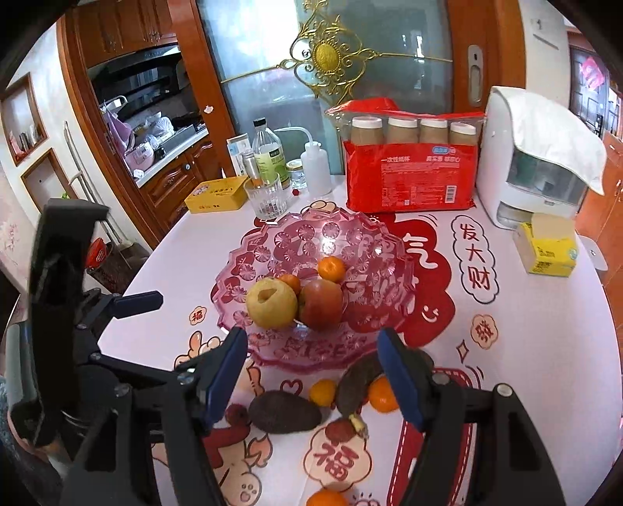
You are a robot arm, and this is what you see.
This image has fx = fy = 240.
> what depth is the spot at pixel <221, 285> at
0.328 m
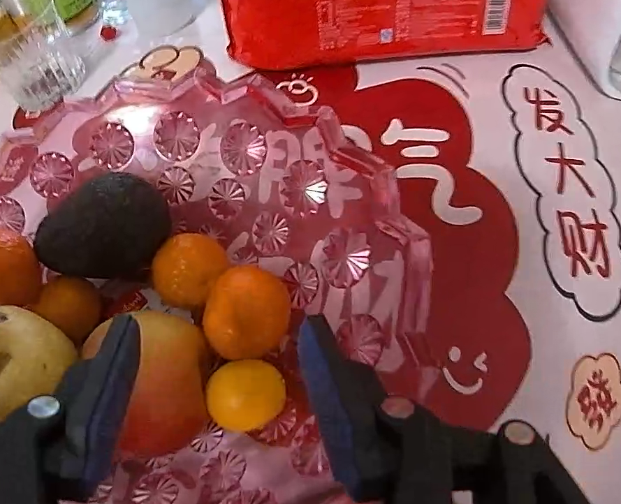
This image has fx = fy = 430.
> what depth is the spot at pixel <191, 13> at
0.354 m
